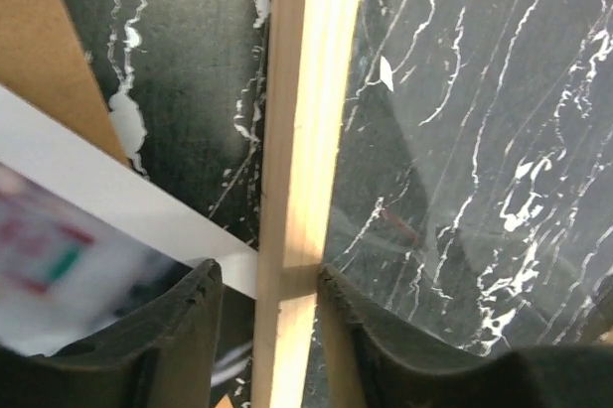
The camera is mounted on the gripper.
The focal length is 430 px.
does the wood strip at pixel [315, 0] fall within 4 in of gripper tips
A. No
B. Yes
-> B
